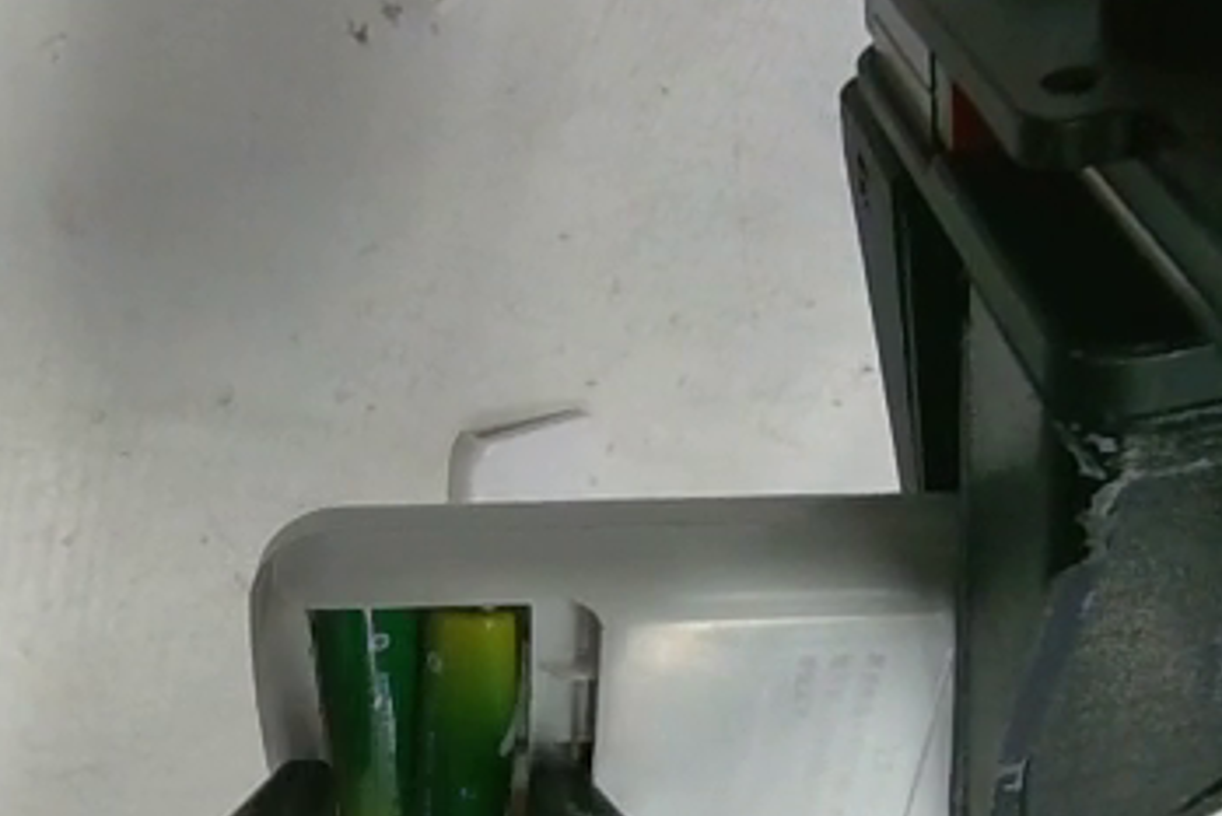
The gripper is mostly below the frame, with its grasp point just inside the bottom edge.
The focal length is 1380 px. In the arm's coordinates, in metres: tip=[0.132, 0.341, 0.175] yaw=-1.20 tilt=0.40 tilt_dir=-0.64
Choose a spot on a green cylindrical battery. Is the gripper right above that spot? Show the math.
Green cylindrical battery: pixel (470, 688)
Going straight down, the gripper lands at: (424, 788)
Error right in the picture ≈ 0.003 m
Error up in the picture ≈ 0.019 m
Picture right, in the arm's axes = (cos(yaw), sin(yaw)) = (cos(-1.20), sin(-1.20)) = (0.362, -0.932)
Picture up, in the arm's axes = (-sin(yaw), cos(yaw)) = (0.932, 0.362)
Move = error right × picture right + error up × picture up = 0.003 × (0.362, -0.932) + 0.019 × (0.932, 0.362) = (0.019, 0.004) m
Goal = tip + move = (0.132, 0.341) + (0.019, 0.004) = (0.151, 0.345) m
Length of the move = √(0.019² + 0.004²) = 0.019 m
Lined up (within 0.02 m)? 0.019 < 0.02, so yes
